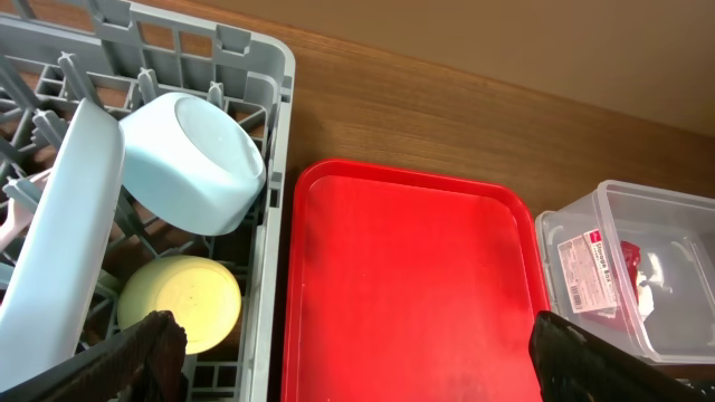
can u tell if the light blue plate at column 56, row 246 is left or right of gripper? Left.
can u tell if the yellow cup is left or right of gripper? Left.
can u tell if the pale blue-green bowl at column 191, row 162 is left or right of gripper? Left.
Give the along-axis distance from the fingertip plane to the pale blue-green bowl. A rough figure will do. 15 cm.
